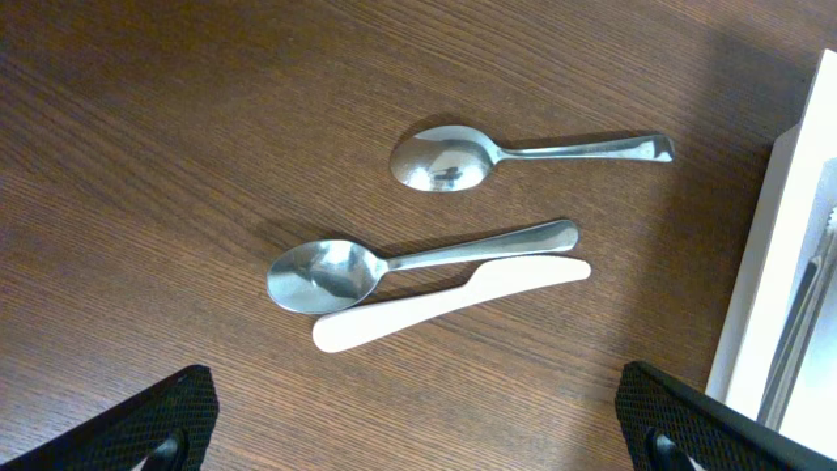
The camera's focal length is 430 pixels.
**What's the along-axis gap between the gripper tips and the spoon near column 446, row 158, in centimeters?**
18.9 cm

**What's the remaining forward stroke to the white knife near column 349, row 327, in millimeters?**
128 mm

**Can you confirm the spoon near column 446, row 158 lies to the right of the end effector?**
Yes

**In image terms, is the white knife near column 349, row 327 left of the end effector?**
Yes

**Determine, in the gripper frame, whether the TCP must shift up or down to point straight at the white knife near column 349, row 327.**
Down

